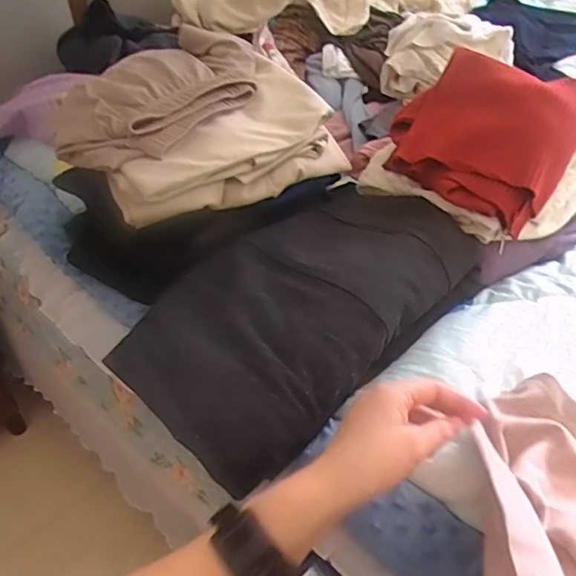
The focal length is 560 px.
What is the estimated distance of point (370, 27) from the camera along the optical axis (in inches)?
41.70

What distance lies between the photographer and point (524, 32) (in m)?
1.241

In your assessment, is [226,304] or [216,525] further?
[226,304]

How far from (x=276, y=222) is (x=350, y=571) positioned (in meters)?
0.368

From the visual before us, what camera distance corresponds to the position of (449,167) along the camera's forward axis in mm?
644

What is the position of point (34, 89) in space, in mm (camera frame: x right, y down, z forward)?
(-363, -285, 799)

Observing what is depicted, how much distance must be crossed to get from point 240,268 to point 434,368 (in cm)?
22.3

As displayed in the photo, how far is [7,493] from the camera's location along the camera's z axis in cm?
113.9

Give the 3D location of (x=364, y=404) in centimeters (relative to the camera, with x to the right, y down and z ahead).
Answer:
(5.8, 8.8, 42.3)

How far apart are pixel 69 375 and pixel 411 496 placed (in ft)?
2.003

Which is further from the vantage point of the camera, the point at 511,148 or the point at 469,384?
the point at 511,148

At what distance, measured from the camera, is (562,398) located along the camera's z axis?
0.497m

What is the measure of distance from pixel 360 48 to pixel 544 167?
53.8cm

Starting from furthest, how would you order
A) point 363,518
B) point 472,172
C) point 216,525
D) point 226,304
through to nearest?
point 472,172 → point 226,304 → point 363,518 → point 216,525

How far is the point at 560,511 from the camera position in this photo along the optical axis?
42.9 cm

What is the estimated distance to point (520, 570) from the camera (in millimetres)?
359

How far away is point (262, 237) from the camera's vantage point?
615 mm

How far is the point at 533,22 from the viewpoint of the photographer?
131.0 centimetres

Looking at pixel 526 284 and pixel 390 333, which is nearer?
pixel 390 333

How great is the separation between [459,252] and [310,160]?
205mm

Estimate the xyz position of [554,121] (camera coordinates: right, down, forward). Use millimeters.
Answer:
(310, -194, 649)

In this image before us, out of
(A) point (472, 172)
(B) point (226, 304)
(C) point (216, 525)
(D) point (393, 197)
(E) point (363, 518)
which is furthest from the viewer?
(D) point (393, 197)

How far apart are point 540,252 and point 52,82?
717 mm
